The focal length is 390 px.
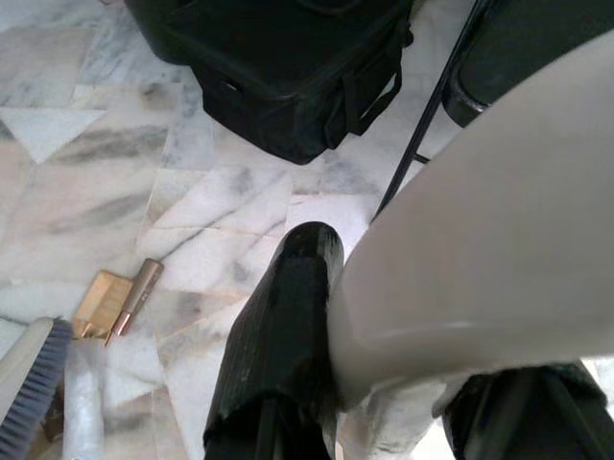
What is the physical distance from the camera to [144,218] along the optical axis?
0.870 meters

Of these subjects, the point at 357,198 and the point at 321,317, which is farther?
the point at 357,198

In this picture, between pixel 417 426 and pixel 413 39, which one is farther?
pixel 413 39

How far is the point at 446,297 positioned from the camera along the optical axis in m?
0.062

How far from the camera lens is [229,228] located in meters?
0.848

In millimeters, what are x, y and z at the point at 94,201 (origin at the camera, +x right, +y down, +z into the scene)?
(-493, -52, 894)

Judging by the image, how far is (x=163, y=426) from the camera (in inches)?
27.12

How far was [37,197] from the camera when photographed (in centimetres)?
90.4

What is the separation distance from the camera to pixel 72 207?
89.1cm

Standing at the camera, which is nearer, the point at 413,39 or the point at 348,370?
the point at 348,370

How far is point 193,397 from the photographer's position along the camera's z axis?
0.709m

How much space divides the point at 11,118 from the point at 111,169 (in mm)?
340

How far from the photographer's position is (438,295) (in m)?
0.062

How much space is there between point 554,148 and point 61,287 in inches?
37.36

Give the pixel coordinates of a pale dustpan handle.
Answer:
(479,241)

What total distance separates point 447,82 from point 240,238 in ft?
1.664

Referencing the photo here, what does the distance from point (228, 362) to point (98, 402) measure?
786 mm

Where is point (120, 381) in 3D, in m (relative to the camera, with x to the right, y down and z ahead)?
(-0.352, 0.296, 0.725)
